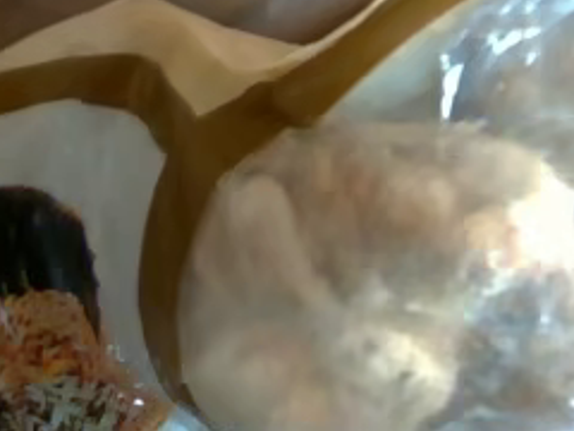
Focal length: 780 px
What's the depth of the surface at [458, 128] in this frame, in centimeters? Roughly 8.3 centimeters.
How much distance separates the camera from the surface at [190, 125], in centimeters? Roughly 7.8 centimeters.
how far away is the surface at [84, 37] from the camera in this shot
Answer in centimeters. Roughly 7.5 centimeters.
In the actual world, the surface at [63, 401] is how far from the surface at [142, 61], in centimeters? Roughly 3.7 centimeters.
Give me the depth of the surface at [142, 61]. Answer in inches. Roughly 3.0 inches.
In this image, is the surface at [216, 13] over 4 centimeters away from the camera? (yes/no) Yes.
